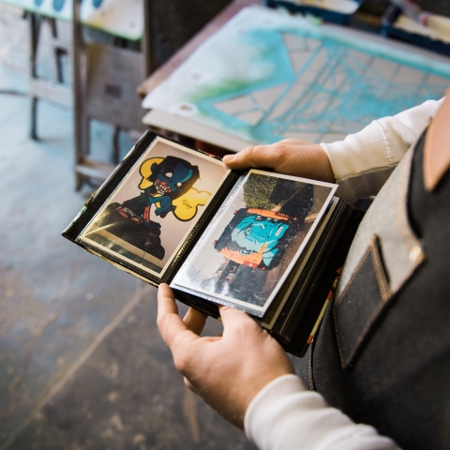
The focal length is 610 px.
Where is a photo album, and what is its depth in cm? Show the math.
Pixel: (220, 235)
Edge pixels: (94, 193), (338, 269)
Size in the image = √((338 − 94)² + (269 − 193)²) = 256 px
Physical size ≈ 24.1 cm
Distance = focal length × physical size / size in the image = 610 × 24.1 / 256 = 57.4 cm
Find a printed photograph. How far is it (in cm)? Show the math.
Pixel: (257, 240)
Edge pixels: (206, 296), (311, 182)
Size in the image = √((311 − 206)² + (296 − 182)²) = 155 px
Physical size ≈ 14.1 cm
Distance = focal length × physical size / size in the image = 610 × 14.1 / 155 = 55.5 cm
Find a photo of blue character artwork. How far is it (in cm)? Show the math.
Pixel: (155, 204)
Edge pixels: (115, 250), (194, 165)
Size in the image = √((194 − 115)² + (250 − 165)²) = 116 px
Physical size ≈ 11.5 cm
Distance = focal length × physical size / size in the image = 610 × 11.5 / 116 = 60.5 cm
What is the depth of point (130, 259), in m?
0.570
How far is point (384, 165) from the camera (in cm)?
59.8
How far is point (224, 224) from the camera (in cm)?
57.2
